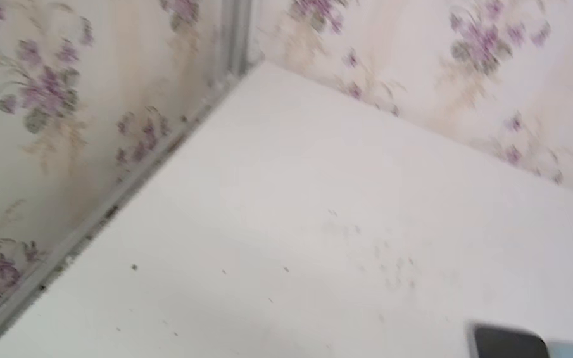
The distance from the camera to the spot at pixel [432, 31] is 0.584 m.
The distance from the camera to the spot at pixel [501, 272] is 0.459 m.
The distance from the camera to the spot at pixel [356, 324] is 0.388 m.
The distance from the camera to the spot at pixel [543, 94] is 0.569 m.
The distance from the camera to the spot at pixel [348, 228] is 0.467 m.
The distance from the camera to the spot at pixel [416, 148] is 0.581 m.
